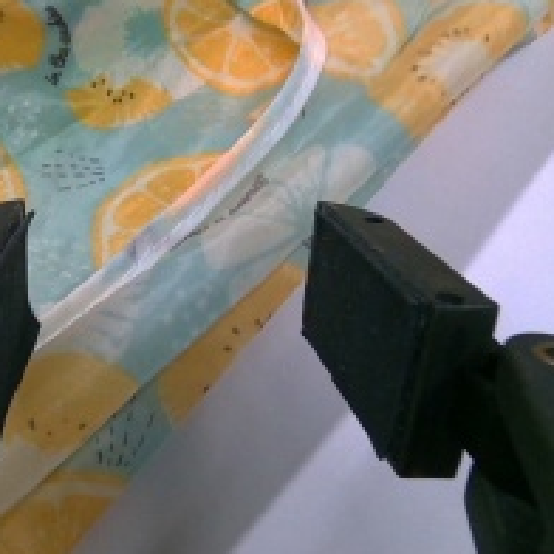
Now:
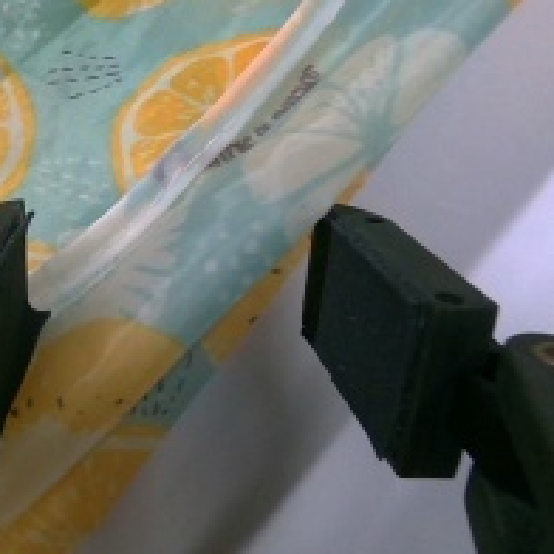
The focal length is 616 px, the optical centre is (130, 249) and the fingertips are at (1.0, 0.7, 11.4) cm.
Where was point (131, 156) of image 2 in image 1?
[109, 244]
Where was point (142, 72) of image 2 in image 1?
[123, 174]
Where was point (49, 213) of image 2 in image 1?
[35, 287]
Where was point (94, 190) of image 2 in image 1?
[75, 270]
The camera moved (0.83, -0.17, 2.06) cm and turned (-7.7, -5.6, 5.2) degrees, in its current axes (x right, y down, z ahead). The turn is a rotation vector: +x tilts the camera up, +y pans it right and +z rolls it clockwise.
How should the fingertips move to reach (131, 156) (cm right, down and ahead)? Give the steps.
Match in image 1: (109, 244)
Lens distortion: small
With the camera's turn undone = (109, 244) rotated by (7.7, 5.6, -5.2) degrees = (165, 160)
Parallax in x = 165 - 131 = 34 px
Pixels from centre = 165 - 130 = 35 px
Depth = (focal length × move right - pixels from centre × move ahead) / parallax = (616 × 0.83 - 35 × 2.06) / 34 = (511.28 - 72.1) / 34 = 439.18 / 34 = 12.9 cm
Right of the camera = (x - centre x) × depth / focal length = (131 - 130) × 12.9 / 616 = 0.0 cm
Down from the camera = (y - centre y) × depth / focal length = (156 - 249) × 12.9 / 616 = -1.9 cm
Offset = (right, down, depth) - fingertips = (0.0, -1.9, 12.9) - (1.0, 0.7, 11.4) = (-1.0, -2.6, 1.5) cm
Between the fingers? no
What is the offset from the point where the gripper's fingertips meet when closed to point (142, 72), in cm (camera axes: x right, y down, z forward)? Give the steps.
Match in image 1: (123, 174)
Lens distortion: small
With the camera's turn undone = (123, 174) rotated by (7.7, 5.6, -5.2) degrees = (173, 86)
Parallax in x = 173 - 142 = 31 px
Pixels from centre = 173 - 130 = 43 px
Depth = (focal length × move right - pixels from centre × move ahead) / parallax = (616 × 0.83 - 43 × 2.06) / 31 = (511.28 - 88.58) / 31 = 422.7 / 31 = 13.6 cm
Right of the camera = (x - centre x) × depth / focal length = (142 - 130) × 13.6 / 616 = 0.3 cm
Down from the camera = (y - centre y) × depth / focal length = (72 - 249) × 13.6 / 616 = -3.9 cm
Offset = (right, down, depth) - fingertips = (0.3, -3.9, 13.6) - (1.0, 0.7, 11.4) = (-0.7, -4.6, 2.2) cm
Between the fingers? no
